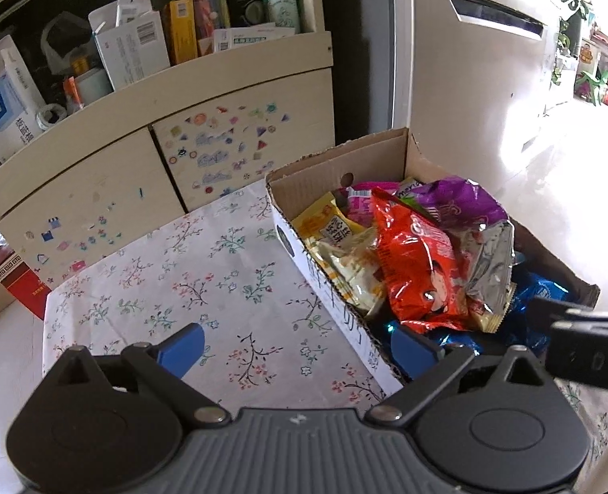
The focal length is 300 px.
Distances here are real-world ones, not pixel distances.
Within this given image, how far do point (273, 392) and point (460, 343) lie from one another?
0.155m

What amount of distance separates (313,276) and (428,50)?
34.5 centimetres

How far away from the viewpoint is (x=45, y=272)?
1.046 feet

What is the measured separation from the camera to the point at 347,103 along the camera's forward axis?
1.678 ft

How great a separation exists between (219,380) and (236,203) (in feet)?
0.825

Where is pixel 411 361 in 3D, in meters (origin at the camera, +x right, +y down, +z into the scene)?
(0.045, 0.047, 0.111)

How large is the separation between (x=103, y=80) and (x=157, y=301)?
0.923ft

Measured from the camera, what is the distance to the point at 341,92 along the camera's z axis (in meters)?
0.502

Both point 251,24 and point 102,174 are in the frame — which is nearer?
point 102,174

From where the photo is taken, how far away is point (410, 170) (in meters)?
0.362

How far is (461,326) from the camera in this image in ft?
0.630

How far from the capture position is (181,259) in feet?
1.153

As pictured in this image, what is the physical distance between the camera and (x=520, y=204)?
0.757 metres

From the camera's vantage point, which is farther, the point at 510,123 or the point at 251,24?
the point at 510,123

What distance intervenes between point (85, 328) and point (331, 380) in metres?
0.302

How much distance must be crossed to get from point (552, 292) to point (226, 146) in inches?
16.17

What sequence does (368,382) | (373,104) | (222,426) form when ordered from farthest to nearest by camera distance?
(373,104), (368,382), (222,426)

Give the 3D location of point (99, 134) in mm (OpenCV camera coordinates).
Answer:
(-241, -135, 272)

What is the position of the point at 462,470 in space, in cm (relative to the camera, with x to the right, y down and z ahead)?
(3.0, 4.1, 3.8)

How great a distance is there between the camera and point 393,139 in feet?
1.081

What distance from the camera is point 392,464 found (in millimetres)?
43

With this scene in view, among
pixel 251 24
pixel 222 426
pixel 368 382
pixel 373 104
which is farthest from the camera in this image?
pixel 373 104
